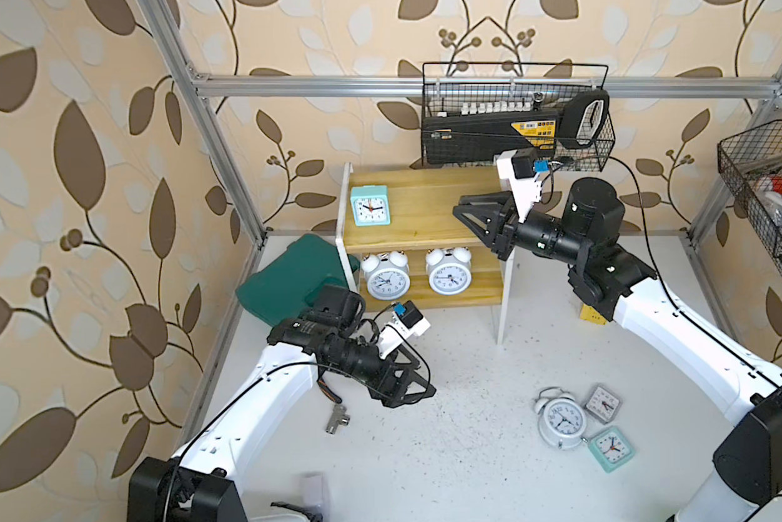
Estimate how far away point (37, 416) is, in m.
0.612
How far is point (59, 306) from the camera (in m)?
0.643
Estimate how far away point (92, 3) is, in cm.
69.9
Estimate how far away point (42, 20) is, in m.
0.622
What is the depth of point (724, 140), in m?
0.858
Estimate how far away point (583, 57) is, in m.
0.892
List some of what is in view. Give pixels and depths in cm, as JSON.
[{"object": "teal square alarm clock", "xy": [371, 204], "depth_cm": 75.8}, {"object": "black handled tool", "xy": [575, 110], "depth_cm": 85.6}]
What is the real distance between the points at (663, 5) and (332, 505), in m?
1.077
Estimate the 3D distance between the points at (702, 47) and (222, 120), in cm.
100.0
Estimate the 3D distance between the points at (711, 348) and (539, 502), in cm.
47.2
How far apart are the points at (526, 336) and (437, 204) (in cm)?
38.7
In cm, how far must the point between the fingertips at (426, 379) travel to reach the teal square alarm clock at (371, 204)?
30.5
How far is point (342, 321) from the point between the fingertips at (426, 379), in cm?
19.5
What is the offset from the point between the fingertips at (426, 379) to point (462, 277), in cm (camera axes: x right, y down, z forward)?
6.3, -17.1, 10.2
